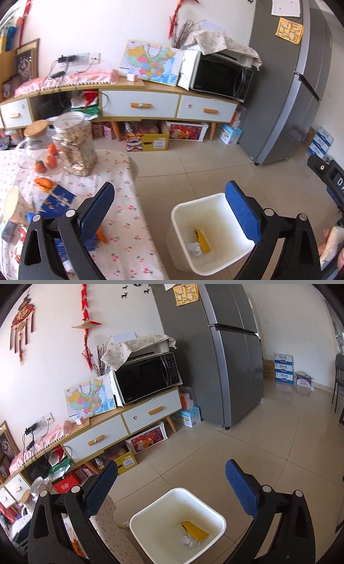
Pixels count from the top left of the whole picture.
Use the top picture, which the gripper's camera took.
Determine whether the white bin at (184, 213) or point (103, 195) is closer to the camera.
point (103, 195)
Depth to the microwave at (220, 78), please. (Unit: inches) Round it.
31
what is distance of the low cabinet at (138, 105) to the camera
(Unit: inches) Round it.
32
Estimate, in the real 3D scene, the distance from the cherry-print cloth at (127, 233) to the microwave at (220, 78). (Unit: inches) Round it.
36
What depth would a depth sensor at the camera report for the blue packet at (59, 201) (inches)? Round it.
8
